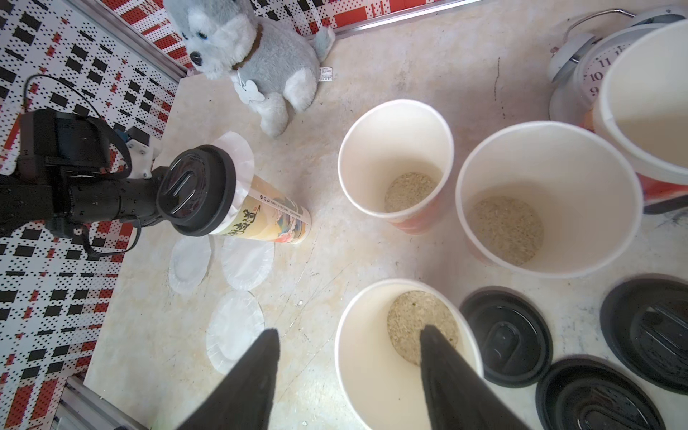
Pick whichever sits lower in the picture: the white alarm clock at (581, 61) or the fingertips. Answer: In the picture, the fingertips appear lower than the white alarm clock at (581, 61).
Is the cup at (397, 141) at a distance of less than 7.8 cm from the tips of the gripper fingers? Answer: No
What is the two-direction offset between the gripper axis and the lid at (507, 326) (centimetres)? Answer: To line the gripper up with the lid at (507, 326) in its own frame, it should move 16.8 cm to the right and 12.6 cm down.
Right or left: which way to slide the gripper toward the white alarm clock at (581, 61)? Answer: It's right for the white alarm clock at (581, 61).
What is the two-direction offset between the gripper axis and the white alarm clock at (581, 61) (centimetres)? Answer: You'd move 25.0 cm to the right and 10.7 cm up.
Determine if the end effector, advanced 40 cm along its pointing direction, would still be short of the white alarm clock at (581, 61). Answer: No
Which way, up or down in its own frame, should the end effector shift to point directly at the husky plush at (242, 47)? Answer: In the gripper frame, pointing straight at the husky plush at (242, 47) requires the gripper to move up.
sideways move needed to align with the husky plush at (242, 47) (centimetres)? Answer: Roughly 15.1 cm to the left.
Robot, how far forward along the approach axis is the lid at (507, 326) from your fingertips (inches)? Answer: The lid at (507, 326): 4.5 in.
